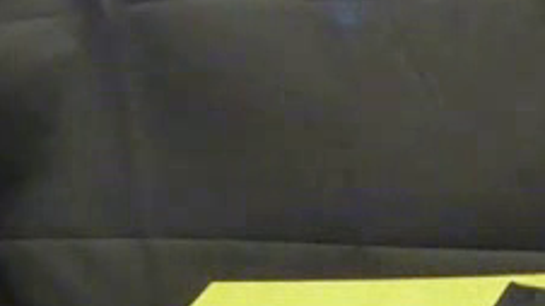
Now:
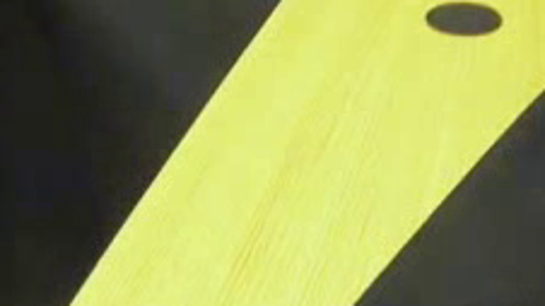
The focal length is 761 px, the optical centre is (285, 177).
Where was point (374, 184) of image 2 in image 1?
out of view
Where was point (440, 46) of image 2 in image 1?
out of view
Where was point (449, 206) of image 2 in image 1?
out of view
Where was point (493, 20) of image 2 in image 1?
out of view
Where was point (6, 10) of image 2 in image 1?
out of view
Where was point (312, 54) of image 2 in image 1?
out of view
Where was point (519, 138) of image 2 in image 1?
out of view
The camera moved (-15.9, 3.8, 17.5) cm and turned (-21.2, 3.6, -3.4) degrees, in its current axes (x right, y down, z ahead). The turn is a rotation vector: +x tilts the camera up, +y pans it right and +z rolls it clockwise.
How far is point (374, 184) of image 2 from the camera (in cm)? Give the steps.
Match in image 1: out of view, so can't triangulate
Depth ≈ 34.7 cm
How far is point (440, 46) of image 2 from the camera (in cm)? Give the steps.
Match in image 1: out of view, so can't triangulate
Depth ≈ 45.5 cm
